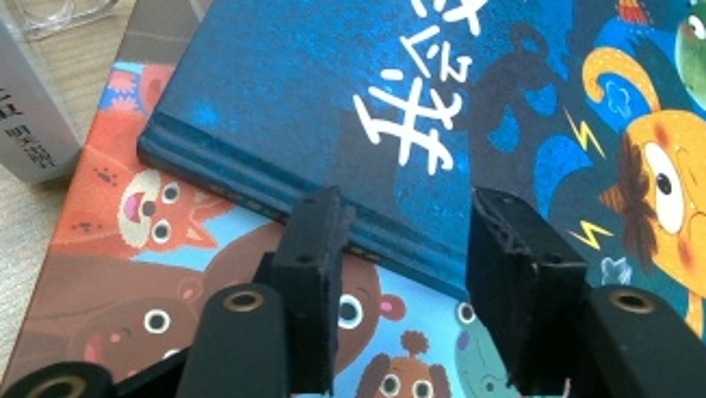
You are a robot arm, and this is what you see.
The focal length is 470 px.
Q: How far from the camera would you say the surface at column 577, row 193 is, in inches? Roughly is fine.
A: 6 inches
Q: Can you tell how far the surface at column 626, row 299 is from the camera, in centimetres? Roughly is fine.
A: 7 centimetres
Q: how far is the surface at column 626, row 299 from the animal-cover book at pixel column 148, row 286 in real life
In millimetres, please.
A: 95 millimetres
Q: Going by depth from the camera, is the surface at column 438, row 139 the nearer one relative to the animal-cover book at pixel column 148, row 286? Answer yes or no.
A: no
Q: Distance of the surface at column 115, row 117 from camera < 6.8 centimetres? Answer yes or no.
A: no
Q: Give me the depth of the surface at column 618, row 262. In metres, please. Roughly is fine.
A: 0.16 metres
